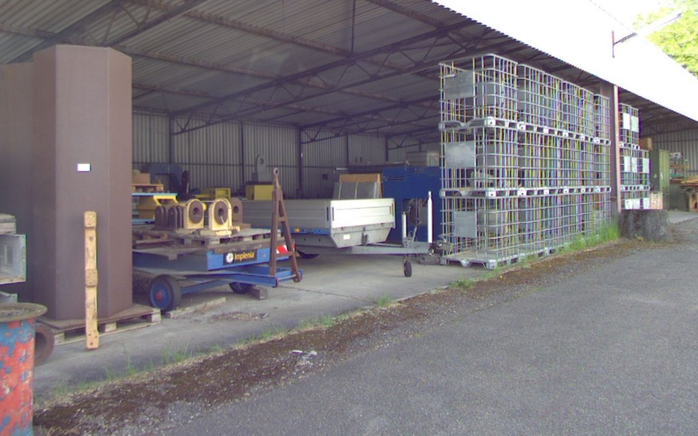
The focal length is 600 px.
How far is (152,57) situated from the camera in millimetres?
15153

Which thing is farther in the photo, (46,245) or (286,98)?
(286,98)

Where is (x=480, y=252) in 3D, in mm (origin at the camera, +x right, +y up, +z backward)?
(2310, -570, -11187)

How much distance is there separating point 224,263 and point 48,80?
2626mm

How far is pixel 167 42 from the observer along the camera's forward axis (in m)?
14.0

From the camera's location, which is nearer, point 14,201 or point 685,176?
point 14,201

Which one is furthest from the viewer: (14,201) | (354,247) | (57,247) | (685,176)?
(685,176)

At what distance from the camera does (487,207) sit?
11.5m

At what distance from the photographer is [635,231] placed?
1598 cm

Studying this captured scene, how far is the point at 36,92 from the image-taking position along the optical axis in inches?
214

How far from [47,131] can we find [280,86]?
15.2 m

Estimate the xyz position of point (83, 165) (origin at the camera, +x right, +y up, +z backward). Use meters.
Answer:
(-2.52, 0.47, -5.35)

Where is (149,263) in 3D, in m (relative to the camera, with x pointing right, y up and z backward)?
(-2.16, -0.48, -6.27)

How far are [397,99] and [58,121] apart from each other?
19634 millimetres

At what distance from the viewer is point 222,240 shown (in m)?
7.13

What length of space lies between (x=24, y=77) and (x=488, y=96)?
8147 millimetres

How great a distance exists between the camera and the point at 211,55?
15588 mm

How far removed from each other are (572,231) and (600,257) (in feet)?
11.4

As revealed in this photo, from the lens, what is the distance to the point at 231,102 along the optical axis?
21.9 meters

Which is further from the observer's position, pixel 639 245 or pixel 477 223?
pixel 639 245

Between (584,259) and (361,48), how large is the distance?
8354 millimetres

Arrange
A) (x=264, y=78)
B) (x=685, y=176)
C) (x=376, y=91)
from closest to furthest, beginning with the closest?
(x=264, y=78) < (x=376, y=91) < (x=685, y=176)

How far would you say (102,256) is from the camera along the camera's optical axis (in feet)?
17.8
